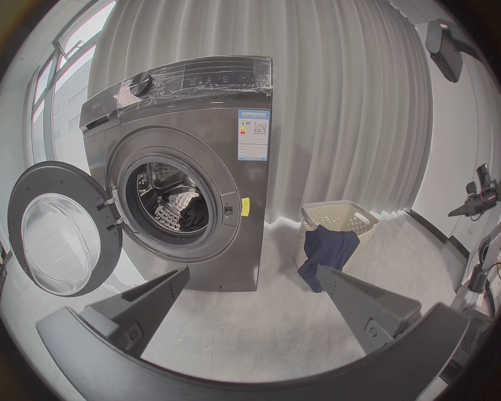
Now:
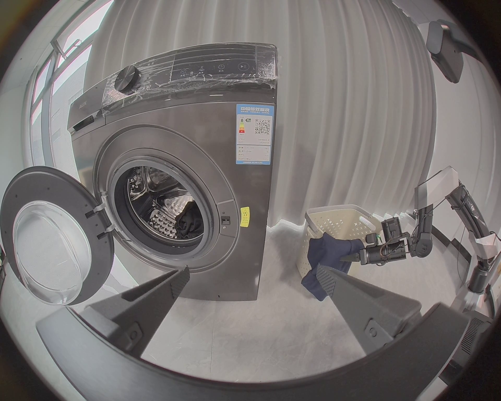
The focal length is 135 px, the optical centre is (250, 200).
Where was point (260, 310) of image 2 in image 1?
[260, 300]
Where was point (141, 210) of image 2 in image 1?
[147, 206]
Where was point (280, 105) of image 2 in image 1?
[277, 108]
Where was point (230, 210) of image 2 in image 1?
[232, 201]
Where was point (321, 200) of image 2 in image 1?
[318, 197]
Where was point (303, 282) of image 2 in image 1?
[299, 271]
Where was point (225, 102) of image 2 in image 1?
[228, 108]
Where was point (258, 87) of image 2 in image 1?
[256, 96]
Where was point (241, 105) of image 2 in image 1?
[242, 110]
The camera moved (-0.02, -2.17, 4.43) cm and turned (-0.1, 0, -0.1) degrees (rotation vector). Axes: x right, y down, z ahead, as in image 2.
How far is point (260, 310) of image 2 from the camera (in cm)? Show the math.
In image 1: (260, 300)
Lens distortion: too large to triangulate
Estimated depth ≈ 49.8 cm
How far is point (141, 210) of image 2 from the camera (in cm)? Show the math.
In image 1: (147, 206)
Lens distortion: too large to triangulate
Estimated depth ≈ 47.8 cm
